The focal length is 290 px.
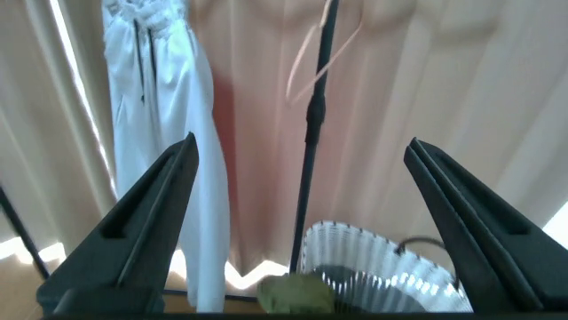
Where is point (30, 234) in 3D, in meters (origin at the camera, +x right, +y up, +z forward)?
(-0.829, -0.239, 0.934)

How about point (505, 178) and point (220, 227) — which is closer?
point (220, 227)

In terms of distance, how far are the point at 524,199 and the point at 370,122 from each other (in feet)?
1.707

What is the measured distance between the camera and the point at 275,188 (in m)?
0.901

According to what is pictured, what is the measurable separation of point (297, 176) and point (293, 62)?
34.5 centimetres

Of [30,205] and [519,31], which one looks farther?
[30,205]

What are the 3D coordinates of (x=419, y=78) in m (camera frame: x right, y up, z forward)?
(0.357, 0.216, 0.748)

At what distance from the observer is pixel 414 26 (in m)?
0.671

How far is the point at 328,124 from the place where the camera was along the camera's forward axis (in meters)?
0.805

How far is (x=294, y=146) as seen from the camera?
817 mm

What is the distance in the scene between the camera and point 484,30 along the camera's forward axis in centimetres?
64.7

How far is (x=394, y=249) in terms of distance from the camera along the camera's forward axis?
747 millimetres

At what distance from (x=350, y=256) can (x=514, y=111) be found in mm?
569

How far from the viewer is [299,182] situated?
892 millimetres

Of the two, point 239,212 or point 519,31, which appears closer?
point 519,31

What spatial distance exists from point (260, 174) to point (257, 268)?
0.450 meters

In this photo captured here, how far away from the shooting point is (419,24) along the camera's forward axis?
0.668 m

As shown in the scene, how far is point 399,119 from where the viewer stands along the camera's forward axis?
2.696 ft

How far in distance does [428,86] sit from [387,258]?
0.469m

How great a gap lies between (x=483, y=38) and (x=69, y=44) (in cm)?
91.6

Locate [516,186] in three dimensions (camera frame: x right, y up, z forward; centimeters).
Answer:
(67.9, -7.2, 82.8)
